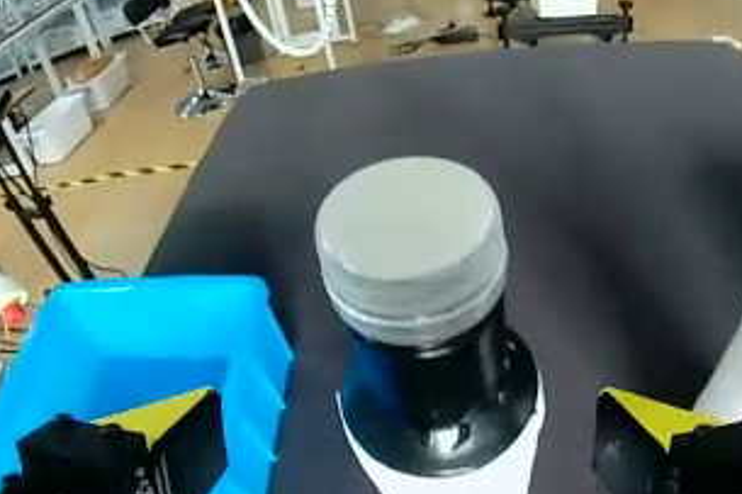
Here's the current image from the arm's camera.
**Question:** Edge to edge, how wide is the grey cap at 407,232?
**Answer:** 36 mm

